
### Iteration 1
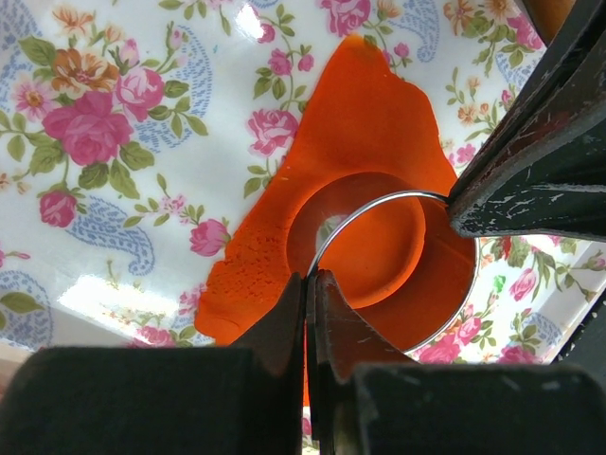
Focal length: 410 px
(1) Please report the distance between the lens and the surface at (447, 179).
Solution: I'd say 19.1cm.
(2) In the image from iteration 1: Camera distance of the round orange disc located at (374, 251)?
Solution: 18.2cm or so.
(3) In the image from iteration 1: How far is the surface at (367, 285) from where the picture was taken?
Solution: 18.6cm.

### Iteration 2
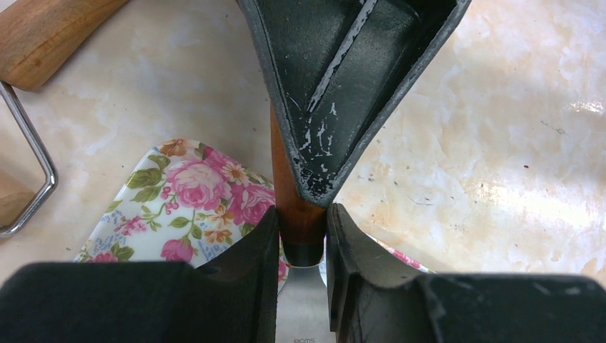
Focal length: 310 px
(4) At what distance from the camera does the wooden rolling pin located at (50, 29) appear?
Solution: Roughly 14.2cm.
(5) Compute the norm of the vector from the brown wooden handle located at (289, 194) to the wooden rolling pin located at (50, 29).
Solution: Just about 13.6cm.
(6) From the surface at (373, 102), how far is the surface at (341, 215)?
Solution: Best guess: 5.1cm.
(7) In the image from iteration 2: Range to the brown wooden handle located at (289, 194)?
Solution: It's about 12.6cm away.
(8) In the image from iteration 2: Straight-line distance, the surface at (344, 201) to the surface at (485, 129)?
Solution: 11.4cm or so.
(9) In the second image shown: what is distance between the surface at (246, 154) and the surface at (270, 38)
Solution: Around 9.6cm.
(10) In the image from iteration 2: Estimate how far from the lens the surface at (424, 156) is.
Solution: 20.2cm from the camera.
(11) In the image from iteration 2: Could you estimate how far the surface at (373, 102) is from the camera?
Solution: Somewhere near 10.2cm.
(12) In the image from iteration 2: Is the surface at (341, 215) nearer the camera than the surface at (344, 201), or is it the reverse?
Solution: That's the surface at (341, 215).
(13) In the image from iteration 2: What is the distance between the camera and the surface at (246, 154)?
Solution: 18.0cm from the camera.
